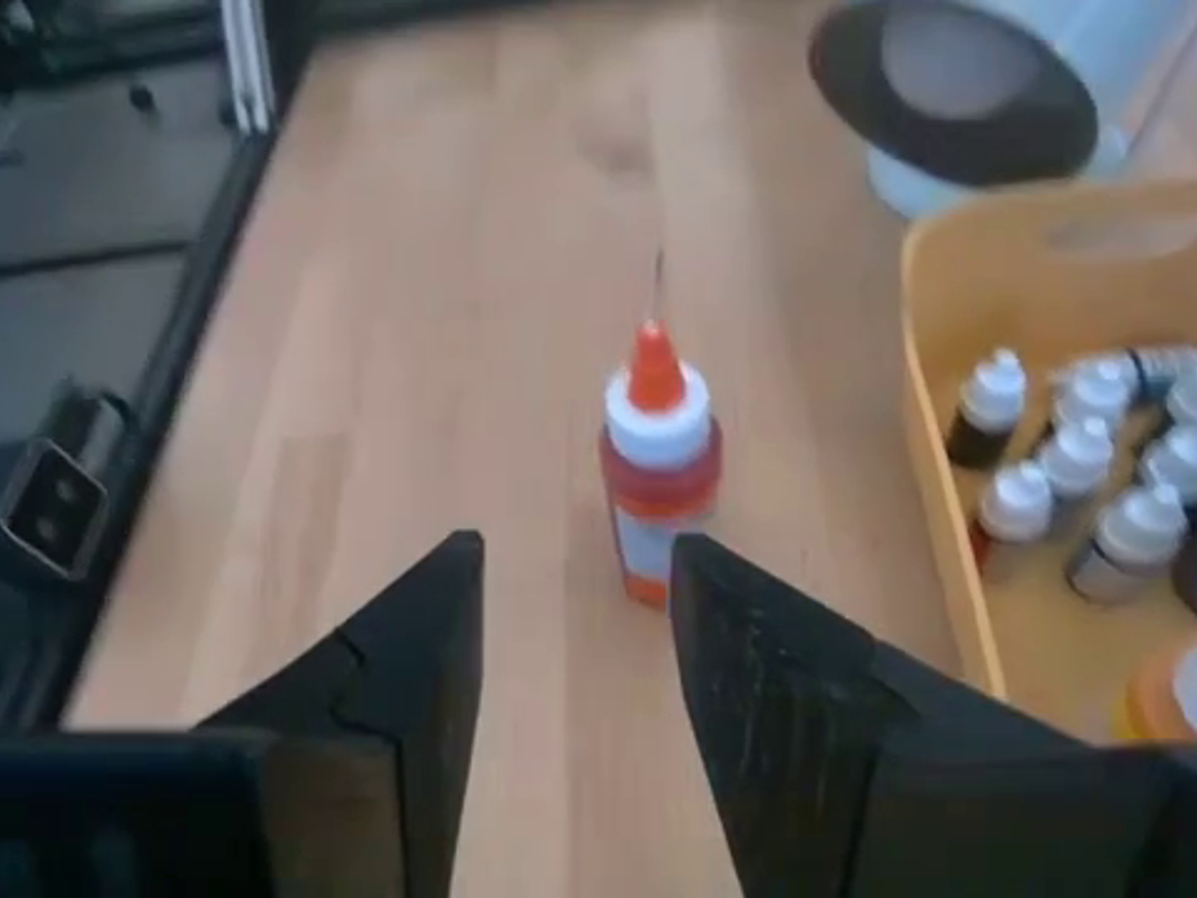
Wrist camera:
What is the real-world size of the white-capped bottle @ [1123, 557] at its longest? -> 4.0 centimeters
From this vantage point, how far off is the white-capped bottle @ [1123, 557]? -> 22.7 centimeters
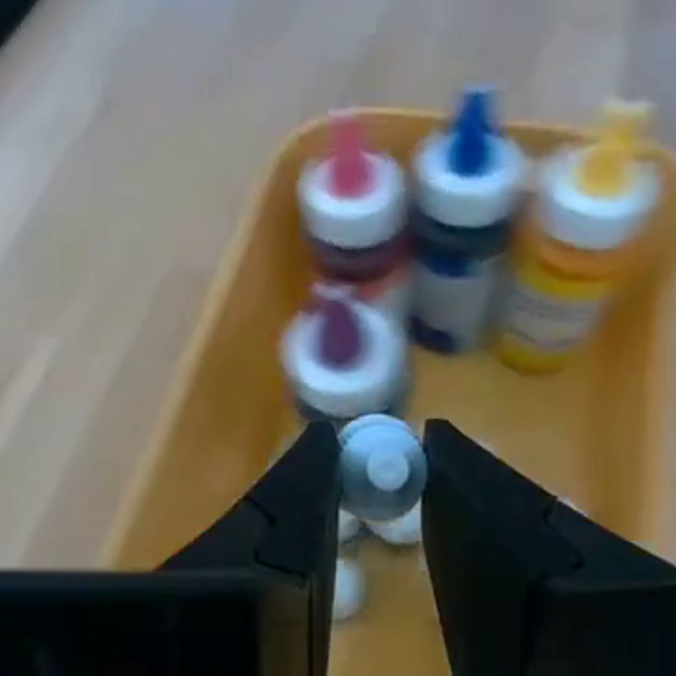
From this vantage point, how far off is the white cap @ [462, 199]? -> 17.0 centimeters
